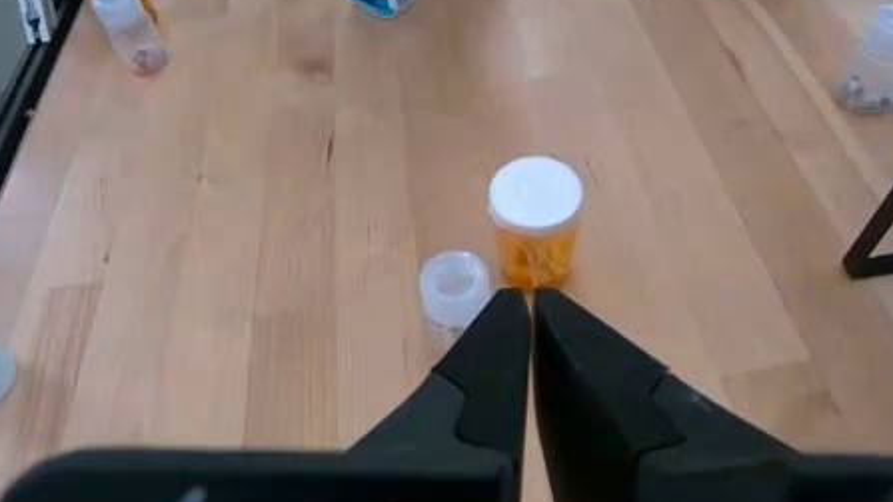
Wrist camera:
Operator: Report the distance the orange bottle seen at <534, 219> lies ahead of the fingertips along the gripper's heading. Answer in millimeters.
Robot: About 187 mm.
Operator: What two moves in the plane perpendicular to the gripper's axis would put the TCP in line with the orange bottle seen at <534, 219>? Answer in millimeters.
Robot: The alignment correction needed for the orange bottle seen at <534, 219> in gripper coordinates is 23 mm right and 53 mm down.
